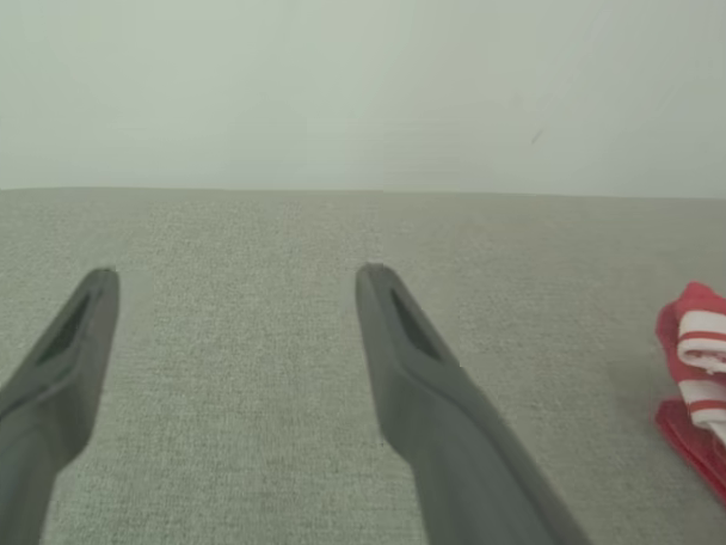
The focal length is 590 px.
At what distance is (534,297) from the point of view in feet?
1.131

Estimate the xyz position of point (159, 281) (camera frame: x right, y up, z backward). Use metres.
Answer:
(-0.117, -0.005, -0.322)

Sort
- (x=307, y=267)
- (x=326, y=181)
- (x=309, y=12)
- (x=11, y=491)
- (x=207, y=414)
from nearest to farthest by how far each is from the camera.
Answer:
(x=11, y=491) → (x=207, y=414) → (x=307, y=267) → (x=309, y=12) → (x=326, y=181)

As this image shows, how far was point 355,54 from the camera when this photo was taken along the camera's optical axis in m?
0.585

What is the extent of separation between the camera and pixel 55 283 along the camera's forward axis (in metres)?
0.316

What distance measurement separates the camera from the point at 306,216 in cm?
41.8

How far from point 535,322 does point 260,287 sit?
14.5 cm

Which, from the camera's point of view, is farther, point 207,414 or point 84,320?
point 207,414

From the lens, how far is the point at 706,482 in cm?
25.2

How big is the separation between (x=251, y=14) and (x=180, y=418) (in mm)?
442

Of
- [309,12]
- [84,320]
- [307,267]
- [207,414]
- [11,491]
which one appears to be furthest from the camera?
[309,12]

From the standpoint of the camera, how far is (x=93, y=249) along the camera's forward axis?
0.356 metres

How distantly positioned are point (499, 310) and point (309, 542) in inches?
6.71

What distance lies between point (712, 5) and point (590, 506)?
1.868 feet

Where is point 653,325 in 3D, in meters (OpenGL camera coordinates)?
(0.146, -0.027, -0.334)

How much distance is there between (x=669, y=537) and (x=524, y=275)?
0.165 m

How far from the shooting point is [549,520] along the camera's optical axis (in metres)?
0.070

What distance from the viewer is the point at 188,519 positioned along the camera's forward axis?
0.674 ft

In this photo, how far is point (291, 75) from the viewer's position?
1.915ft

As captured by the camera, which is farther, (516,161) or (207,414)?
(516,161)

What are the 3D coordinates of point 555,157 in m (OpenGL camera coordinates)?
(0.199, 0.123, -0.671)

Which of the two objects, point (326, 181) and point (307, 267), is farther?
point (326, 181)

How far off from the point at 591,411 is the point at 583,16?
0.463 metres
